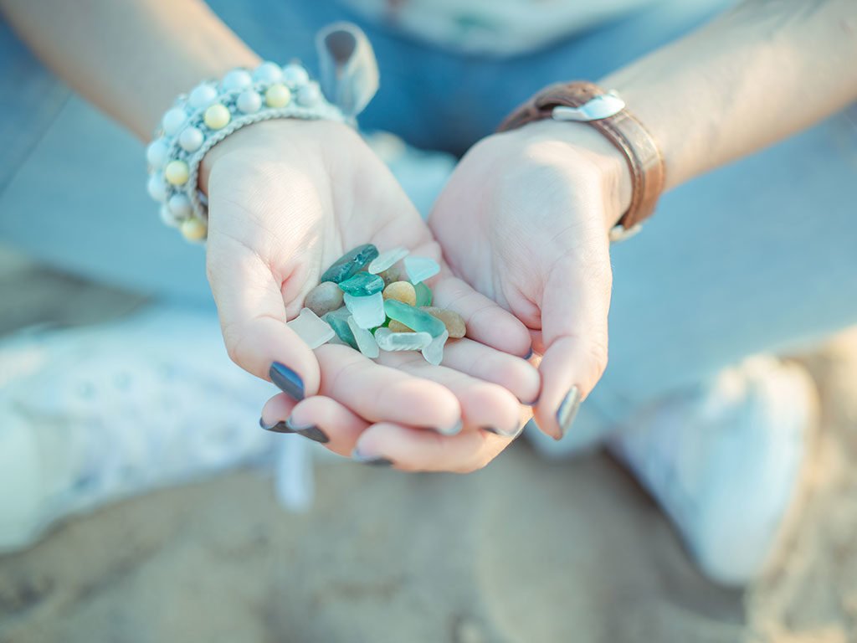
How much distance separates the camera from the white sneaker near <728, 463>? It's roughly 48.6 cm from the lens.
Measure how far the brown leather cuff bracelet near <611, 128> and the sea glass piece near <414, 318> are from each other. That's roughly 11.3 cm.
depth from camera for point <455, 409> Its depth is about 28.7 cm.
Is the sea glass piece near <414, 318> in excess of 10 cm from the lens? Yes
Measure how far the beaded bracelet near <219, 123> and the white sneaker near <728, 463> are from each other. Somewhere around 29.6 cm.
